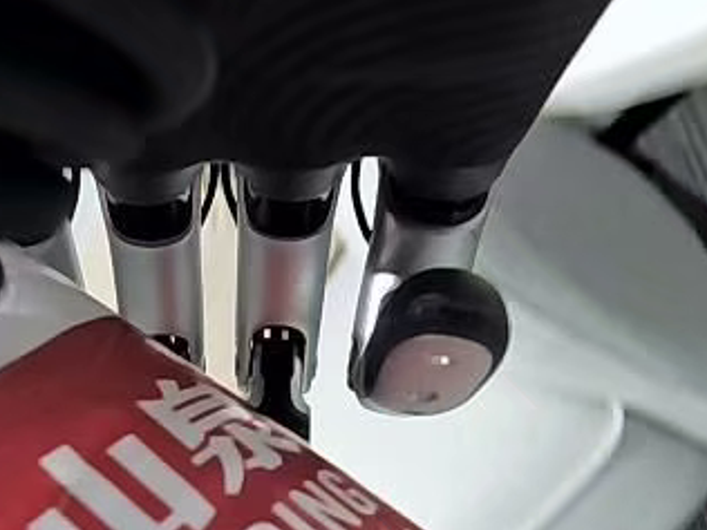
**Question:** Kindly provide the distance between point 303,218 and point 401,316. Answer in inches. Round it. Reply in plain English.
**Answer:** approx 1 inch

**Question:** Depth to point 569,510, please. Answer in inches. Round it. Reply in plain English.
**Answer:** Somewhere near 22 inches.

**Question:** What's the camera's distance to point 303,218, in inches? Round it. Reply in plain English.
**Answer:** Close to 5 inches.

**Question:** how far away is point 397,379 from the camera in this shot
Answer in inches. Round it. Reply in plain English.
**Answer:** Maybe 5 inches.

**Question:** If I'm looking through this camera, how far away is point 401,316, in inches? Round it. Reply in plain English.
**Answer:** It's 5 inches away.

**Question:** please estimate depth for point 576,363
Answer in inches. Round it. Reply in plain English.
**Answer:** Roughly 20 inches from the viewpoint.

